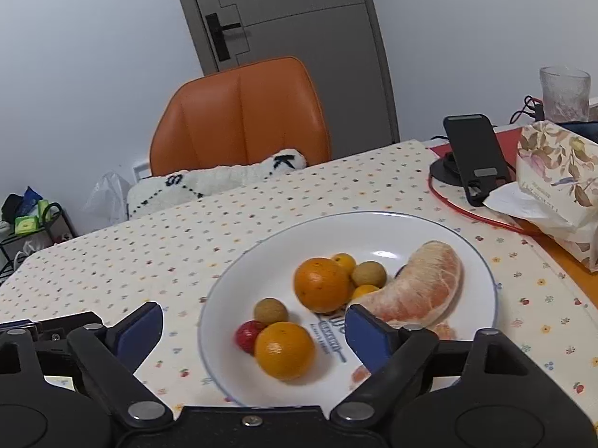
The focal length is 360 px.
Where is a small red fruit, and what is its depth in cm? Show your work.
Location: (245, 335)
Edge pixels: (241, 348), (254, 320)
Apparent span = sqrt((254 - 241)^2 + (348 - 320)^2) = 31 px
Physical span ≈ 2.2 cm
Distance = focal length * physical span / apparent span = 360 * 2.2 / 31 = 25.5 cm
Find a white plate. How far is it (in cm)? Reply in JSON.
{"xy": [385, 238], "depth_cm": 28.7}
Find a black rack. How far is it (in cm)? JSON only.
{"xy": [46, 221], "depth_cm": 166.5}
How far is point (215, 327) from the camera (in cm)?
24.8
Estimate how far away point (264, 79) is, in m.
0.770
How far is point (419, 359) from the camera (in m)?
0.073
